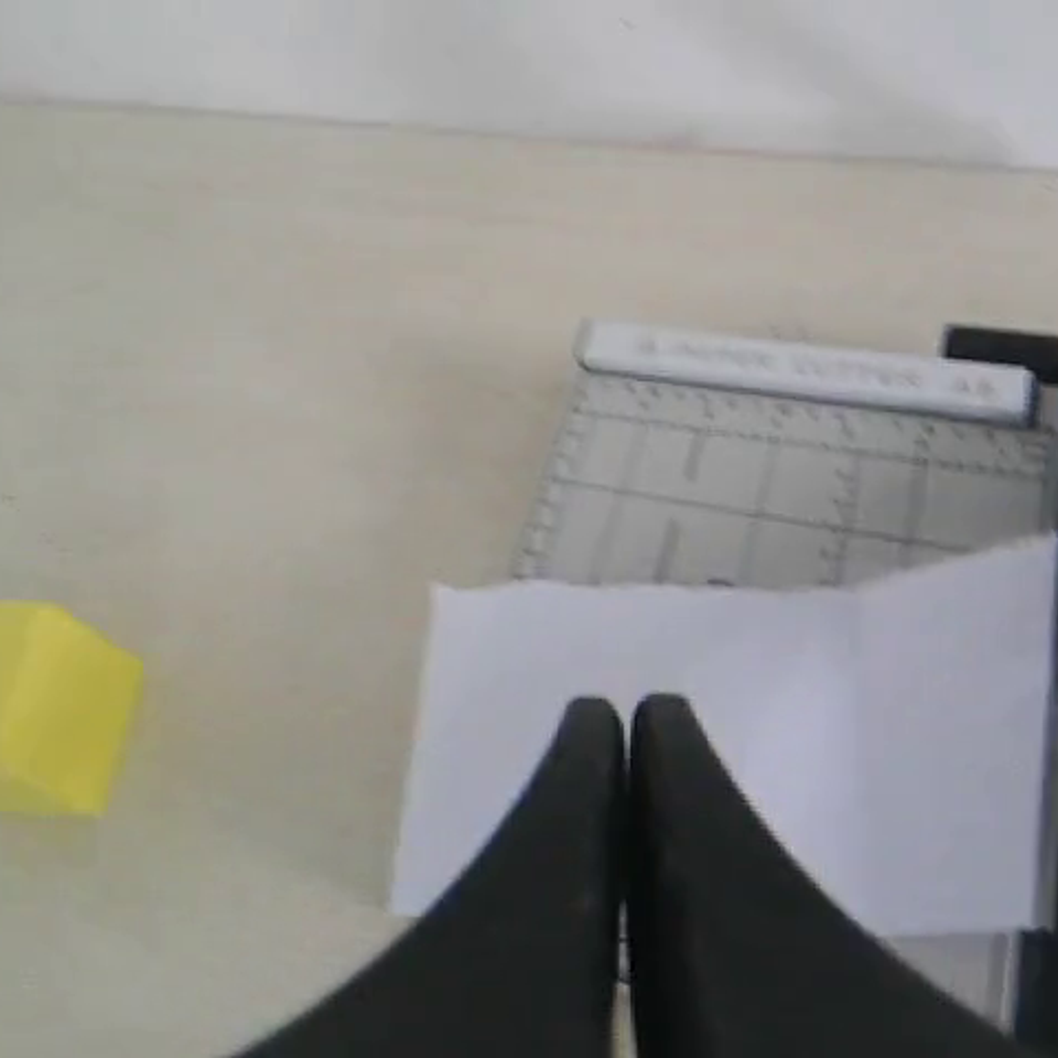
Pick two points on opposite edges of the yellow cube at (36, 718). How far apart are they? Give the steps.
Real span: about 7.8 cm
Opposite edges: (36, 605), (36, 812)
Span in pixels = 812 - 605 = 207 px
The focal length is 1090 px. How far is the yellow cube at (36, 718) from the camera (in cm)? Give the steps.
Distance = focal length * real span / span in pixels = 1090 * 7.8 / 207 = 41.1 cm
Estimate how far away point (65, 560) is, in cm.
48.6
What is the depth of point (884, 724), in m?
0.325
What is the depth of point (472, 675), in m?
0.366
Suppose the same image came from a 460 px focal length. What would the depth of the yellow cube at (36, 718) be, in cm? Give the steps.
Distance = focal length * real span / span in pixels = 460 * 7.8 / 207 = 17.3 cm
